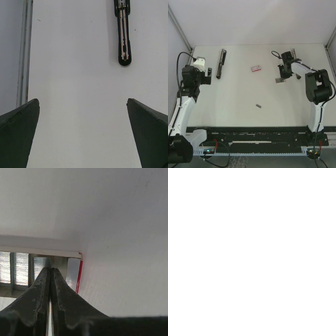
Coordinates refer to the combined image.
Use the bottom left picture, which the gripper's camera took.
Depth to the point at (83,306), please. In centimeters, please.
approx. 8.3cm
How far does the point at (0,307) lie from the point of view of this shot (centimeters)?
approx. 17.0cm
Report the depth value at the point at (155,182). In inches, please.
approx. 5.2in
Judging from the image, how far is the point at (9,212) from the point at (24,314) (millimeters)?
approx. 83mm
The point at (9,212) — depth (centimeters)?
approx. 13.5cm
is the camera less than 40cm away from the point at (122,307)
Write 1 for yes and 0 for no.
1
